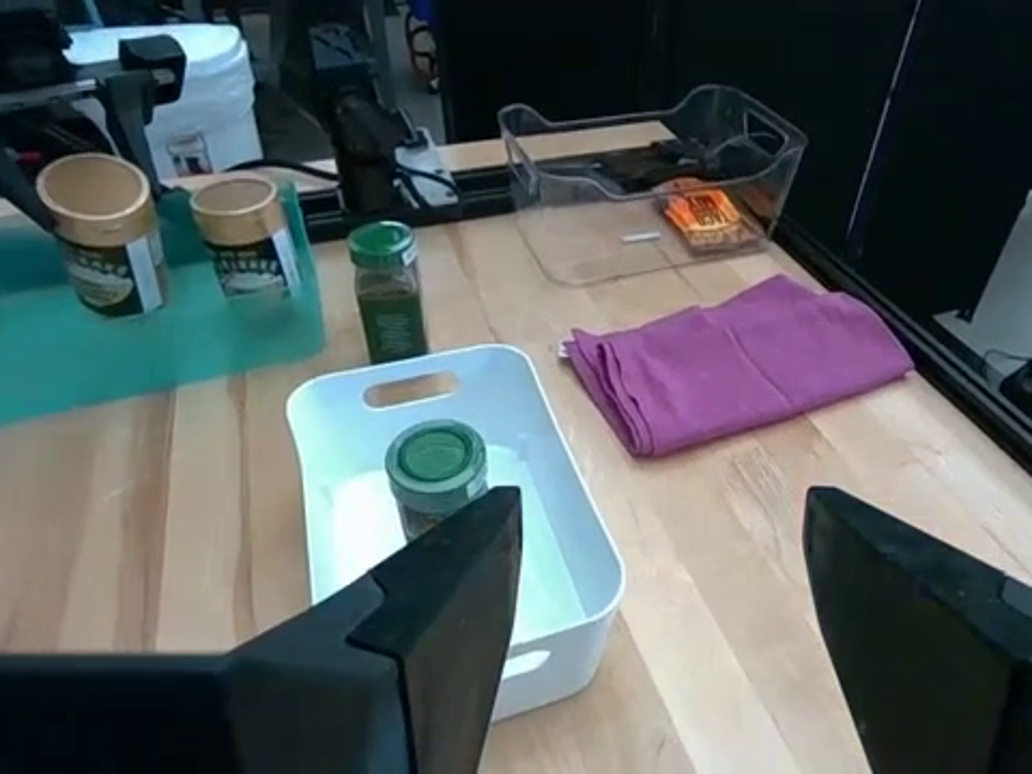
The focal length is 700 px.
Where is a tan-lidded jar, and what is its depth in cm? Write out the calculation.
Position in the image: (91, 185)
Endpoints: (84, 154), (125, 315)
Size in the image = sqrt((125 - 84)^2 + (315 - 154)^2) = 166 px
Real size: about 10.2 cm
Depth = focal length * real size / size in the image = 700 * 10.2 / 166 = 43.0 cm
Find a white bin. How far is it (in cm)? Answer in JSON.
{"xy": [192, 142], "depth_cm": 168.5}
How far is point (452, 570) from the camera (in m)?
0.075
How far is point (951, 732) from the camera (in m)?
0.068
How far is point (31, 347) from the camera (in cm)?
44.7
